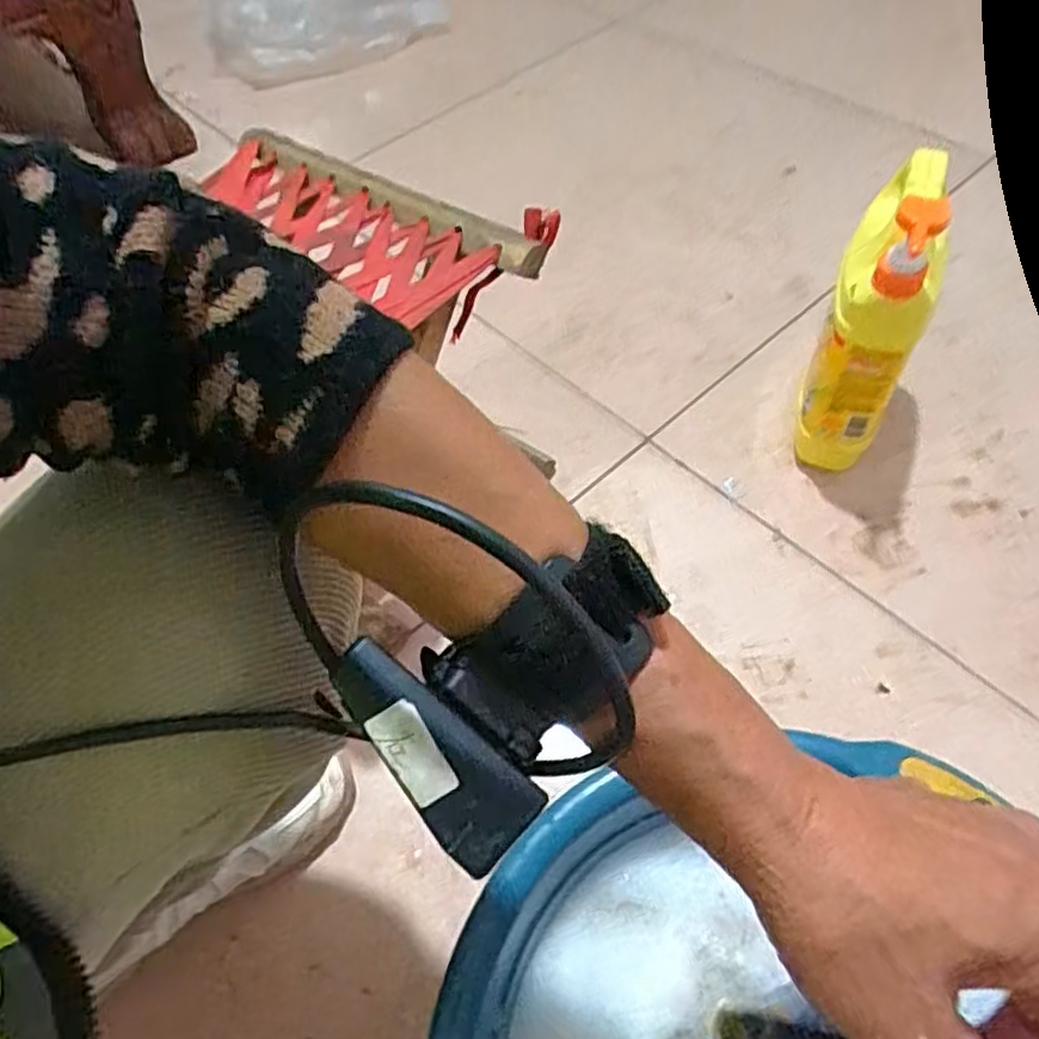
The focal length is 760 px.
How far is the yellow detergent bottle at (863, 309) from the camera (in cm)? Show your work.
Edge pixels: (934, 148), (826, 472)
True size: about 26.7 cm
Apparent size = sqrt((934 - 826)^2 + (472 - 148)^2) = 342 px
Distance from the camera = focal length * true size / apparent size = 760 * 26.7 / 342 = 59.3 cm
